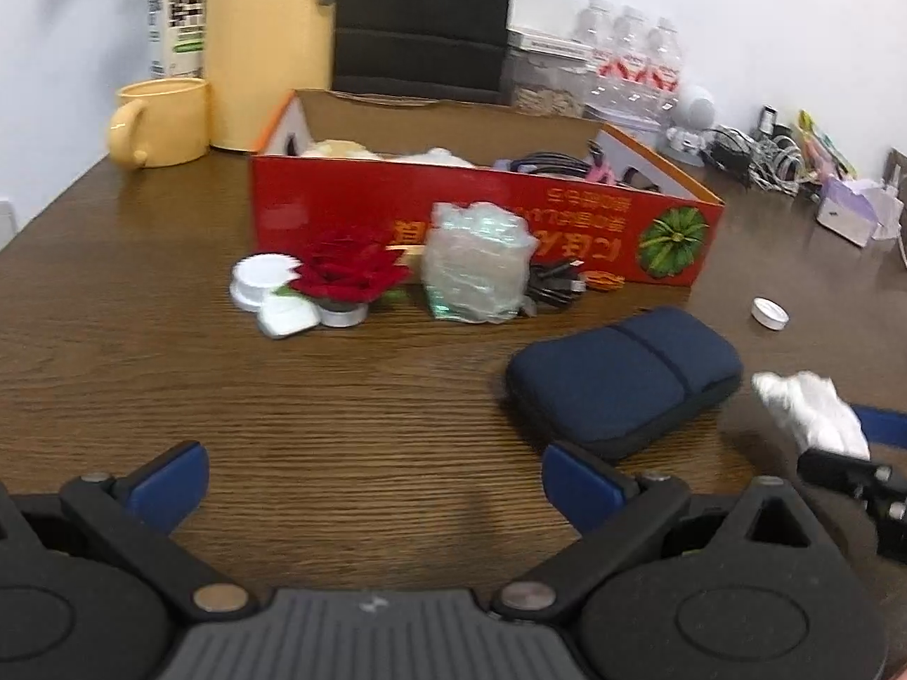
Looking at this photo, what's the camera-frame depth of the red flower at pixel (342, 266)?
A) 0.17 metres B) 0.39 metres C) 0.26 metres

C)

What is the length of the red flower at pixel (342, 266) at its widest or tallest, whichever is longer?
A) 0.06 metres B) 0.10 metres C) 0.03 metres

A)

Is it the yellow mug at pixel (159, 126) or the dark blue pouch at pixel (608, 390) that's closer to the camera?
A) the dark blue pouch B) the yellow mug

A)

